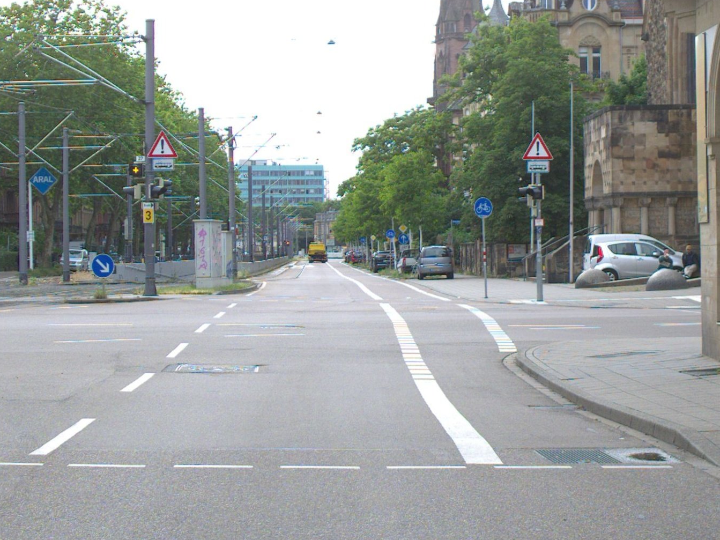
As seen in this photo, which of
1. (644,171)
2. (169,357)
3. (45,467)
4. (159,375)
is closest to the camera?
(45,467)

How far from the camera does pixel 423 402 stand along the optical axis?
1843cm

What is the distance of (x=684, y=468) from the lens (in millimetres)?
12357

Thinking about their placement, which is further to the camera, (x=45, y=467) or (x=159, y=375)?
(x=159, y=375)

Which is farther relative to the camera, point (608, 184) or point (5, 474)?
point (608, 184)

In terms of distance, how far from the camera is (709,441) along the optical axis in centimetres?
1345

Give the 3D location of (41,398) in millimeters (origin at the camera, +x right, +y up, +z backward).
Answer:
(-3082, -1230, -17749)

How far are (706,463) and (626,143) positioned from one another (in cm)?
6022

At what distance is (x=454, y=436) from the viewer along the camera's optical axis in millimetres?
14561

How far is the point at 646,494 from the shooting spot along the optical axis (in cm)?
1113

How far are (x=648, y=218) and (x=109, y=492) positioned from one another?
62.8 meters

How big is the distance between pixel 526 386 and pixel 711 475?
8.73m

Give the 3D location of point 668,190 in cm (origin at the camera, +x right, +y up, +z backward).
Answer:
(1206, 310, -7203)

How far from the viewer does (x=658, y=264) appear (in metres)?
64.1

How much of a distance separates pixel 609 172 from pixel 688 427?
63370 mm

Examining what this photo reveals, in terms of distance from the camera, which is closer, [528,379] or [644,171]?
[528,379]

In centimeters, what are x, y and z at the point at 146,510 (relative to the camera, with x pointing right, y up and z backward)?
(-119, -133, -1024)

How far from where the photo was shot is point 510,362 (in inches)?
951

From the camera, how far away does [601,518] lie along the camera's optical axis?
1001 cm

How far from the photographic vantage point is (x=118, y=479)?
11557 millimetres

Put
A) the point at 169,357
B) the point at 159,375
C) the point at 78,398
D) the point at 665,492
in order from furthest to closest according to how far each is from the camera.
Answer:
1. the point at 169,357
2. the point at 159,375
3. the point at 78,398
4. the point at 665,492

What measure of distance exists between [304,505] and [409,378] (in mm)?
11262

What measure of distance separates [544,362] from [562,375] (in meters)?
1.81
